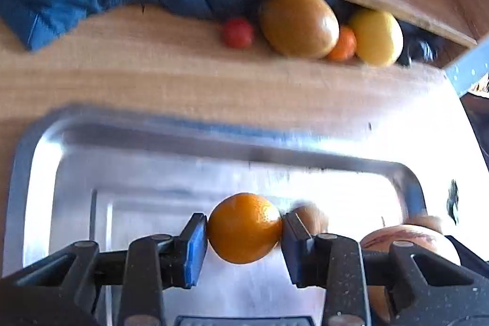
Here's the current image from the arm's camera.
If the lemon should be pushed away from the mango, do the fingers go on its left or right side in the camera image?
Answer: left
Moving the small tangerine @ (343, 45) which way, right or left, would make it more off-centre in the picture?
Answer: right
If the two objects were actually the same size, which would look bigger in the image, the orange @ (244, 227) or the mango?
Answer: the orange
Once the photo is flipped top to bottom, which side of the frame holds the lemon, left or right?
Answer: right
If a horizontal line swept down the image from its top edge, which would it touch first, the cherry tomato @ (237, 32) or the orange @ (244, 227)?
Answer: the cherry tomato
